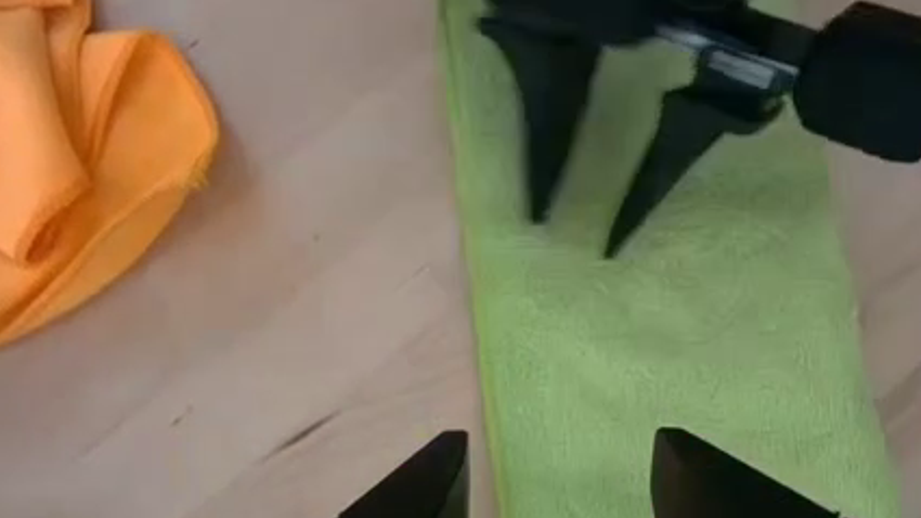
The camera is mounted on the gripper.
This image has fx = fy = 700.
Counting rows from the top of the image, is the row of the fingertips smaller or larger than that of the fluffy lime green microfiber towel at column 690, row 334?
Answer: larger
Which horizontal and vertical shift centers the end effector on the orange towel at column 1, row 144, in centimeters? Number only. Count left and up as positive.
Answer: [20.4, 3.7]
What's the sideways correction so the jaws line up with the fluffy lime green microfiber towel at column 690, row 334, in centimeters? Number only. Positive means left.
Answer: -7.4
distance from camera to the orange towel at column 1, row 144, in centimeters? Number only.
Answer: 27.6
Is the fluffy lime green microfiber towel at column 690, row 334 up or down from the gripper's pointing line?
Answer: down
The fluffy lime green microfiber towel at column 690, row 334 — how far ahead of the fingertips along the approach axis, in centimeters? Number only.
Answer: 18.1
